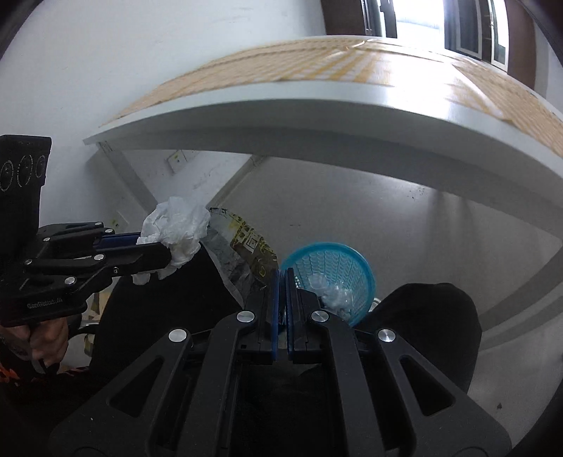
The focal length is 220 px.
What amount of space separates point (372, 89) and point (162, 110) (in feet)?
0.719

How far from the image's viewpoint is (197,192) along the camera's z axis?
3.385 ft

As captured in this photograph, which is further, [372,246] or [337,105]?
[372,246]

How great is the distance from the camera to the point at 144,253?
12.2cm

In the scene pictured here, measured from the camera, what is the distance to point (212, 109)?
16.1cm

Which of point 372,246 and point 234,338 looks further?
point 372,246

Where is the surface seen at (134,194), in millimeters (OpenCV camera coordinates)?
(-471, -92, 582)

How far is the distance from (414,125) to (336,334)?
0.118 m

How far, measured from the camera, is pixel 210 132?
0.639 feet

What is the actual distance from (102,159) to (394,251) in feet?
3.901

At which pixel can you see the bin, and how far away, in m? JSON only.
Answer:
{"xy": [334, 281], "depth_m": 0.730}

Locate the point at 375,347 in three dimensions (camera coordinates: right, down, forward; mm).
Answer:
(34, 45, 62)

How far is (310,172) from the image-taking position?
4.059 ft

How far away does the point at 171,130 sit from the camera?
215mm

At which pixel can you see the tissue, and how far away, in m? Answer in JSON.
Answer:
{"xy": [176, 229], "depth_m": 0.148}

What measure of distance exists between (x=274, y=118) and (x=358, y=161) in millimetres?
70

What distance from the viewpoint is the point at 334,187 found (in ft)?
3.671

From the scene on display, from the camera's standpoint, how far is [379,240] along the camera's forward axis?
0.865m

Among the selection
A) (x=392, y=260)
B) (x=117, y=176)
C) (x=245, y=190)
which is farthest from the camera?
(x=245, y=190)
